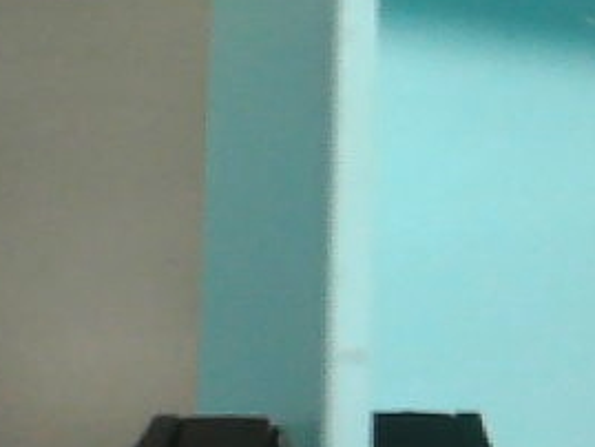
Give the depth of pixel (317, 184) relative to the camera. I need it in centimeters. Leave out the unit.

10.9

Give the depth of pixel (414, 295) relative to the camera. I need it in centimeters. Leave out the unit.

21.0

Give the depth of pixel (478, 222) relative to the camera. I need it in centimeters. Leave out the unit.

21.7

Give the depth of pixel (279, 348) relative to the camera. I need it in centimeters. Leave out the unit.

12.4

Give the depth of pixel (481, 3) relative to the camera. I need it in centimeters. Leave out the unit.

22.9

